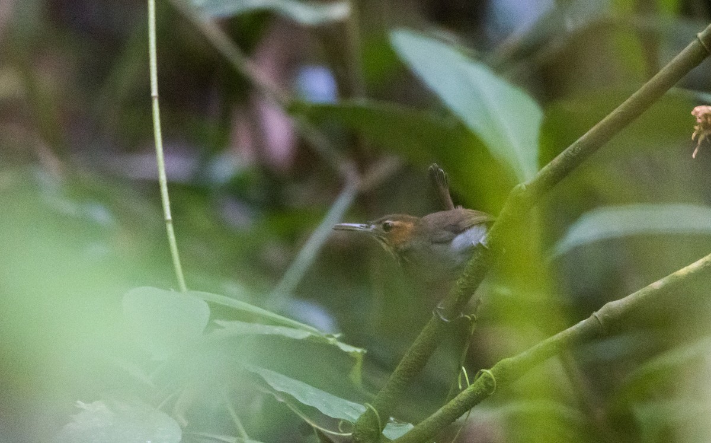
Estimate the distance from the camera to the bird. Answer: 64.4 cm
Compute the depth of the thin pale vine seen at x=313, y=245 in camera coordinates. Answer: 84.6 cm
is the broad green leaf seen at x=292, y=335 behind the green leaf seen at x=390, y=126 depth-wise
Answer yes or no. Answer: no
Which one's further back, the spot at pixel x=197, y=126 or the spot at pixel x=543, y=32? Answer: the spot at pixel x=197, y=126
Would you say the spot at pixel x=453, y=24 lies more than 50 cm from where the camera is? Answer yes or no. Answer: yes
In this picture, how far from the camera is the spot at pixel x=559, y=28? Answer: 96.8 cm
